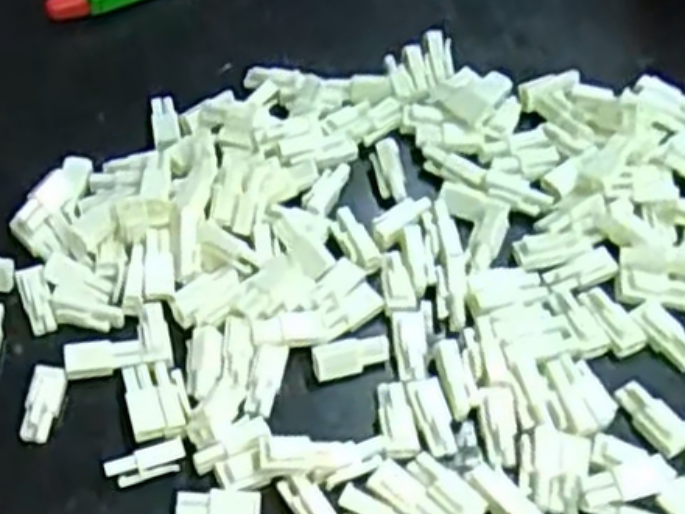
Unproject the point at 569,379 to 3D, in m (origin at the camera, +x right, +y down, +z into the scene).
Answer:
(0.070, 0.039, 0.340)

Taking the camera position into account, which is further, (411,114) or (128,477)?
(411,114)

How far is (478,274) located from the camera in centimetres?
36.2

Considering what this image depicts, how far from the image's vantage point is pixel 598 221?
0.379 meters

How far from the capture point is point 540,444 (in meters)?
0.327

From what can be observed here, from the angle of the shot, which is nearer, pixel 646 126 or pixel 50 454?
pixel 50 454

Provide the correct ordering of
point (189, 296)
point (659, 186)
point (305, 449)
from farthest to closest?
point (659, 186) > point (189, 296) > point (305, 449)

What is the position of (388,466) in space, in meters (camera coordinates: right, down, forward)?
(0.013, 0.064, 0.319)

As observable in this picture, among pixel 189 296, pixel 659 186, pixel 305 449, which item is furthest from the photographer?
pixel 659 186

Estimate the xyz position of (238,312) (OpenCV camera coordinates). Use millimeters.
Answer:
(-35, 19, 342)

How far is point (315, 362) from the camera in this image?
338 millimetres

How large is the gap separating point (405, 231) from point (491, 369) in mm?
61

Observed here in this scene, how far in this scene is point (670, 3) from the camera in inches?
18.32

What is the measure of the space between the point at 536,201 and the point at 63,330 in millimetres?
177

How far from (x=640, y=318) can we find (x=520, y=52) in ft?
0.458

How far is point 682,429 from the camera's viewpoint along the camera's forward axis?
337 millimetres

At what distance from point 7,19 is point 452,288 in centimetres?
23.4

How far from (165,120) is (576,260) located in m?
0.162

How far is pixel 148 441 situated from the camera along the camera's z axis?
1.029 ft

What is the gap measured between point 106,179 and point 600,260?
0.585 feet

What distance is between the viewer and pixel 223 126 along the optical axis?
387 millimetres

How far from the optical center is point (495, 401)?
13.17 inches
